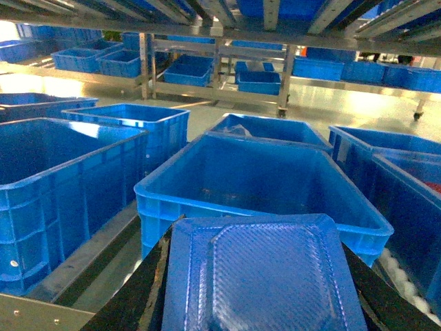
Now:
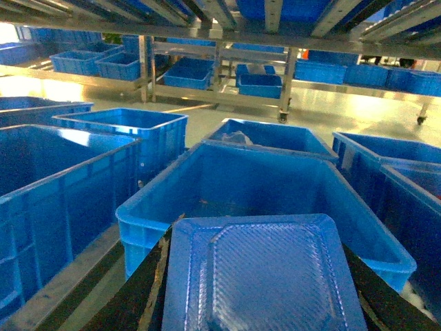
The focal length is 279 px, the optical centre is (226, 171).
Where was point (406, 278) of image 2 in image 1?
[384, 241]
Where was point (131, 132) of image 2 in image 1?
[137, 125]
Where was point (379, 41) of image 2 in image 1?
[372, 38]
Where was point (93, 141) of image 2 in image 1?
[102, 132]
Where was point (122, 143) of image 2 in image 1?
[130, 135]
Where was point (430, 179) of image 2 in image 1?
[418, 167]
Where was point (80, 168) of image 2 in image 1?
[96, 155]
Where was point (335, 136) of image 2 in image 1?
[332, 130]
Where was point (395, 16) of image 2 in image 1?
[386, 14]
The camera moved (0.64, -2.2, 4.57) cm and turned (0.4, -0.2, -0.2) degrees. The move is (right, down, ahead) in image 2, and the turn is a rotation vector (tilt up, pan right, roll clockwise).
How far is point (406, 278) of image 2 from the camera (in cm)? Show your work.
Same point in image 1: (384, 241)
Lens distortion: small
With the camera's turn undone = (384, 241) rotated by (-0.4, 0.2, 0.2) degrees = (385, 244)
Parallax in y = 244 − 278 = -34 px
Pixels from centre = 244 − 171 = 73 px
Depth = (focal length × move down − pixels from centre × move ahead) / parallax = (279 × (-2.2) − 73 × 4.57) / (-34) = (-613.8 − 333.61) / (-34) = -947.41 / (-34) = 27.9 cm
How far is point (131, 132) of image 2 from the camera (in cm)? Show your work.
Same point in image 1: (137, 125)
Lens distortion: small
With the camera's turn undone = (137, 125) rotated by (-0.4, 0.2, 0.2) degrees = (138, 127)
Parallax in x = 138 − 131 = 7 px, too small to triangulate
Depth by eye ≈ 78.7 cm
